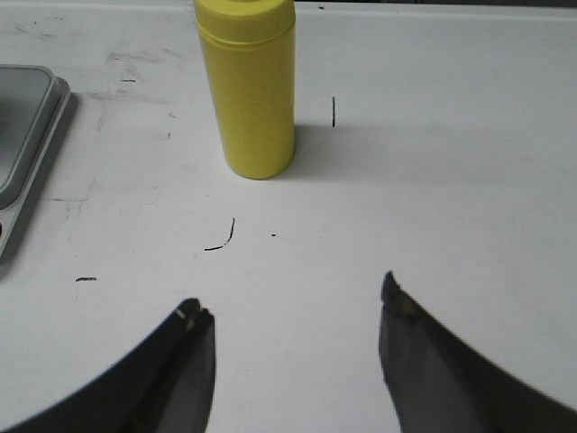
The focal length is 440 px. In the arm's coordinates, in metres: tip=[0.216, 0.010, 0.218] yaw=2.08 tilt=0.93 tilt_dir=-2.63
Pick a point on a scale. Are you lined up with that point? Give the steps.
Scale: at (34, 96)
Spot straight below the gripper: (302, 426)
Error right in the picture ~ -0.223 m
Error up in the picture ~ 0.255 m
Picture right, in the arm's axes = (cos(yaw), sin(yaw)) = (cos(2.08), sin(2.08)) = (-0.487, 0.873)
Picture up, in the arm's axes = (-sin(yaw), cos(yaw)) = (-0.873, -0.487)
Move = error right * picture right + error up * picture up = -0.223 * (-0.487, 0.873) + 0.255 * (-0.873, -0.487) = (-0.114, -0.319) m
New position = tip + move = (0.216, 0.010) + (-0.114, -0.319) = (0.102, -0.309) m
Distance to move = sqrt((-0.114)**2 + (-0.319)**2) = 0.339 m
Lined up (within 0.02 m)? 0.339 >= 0.02, so no
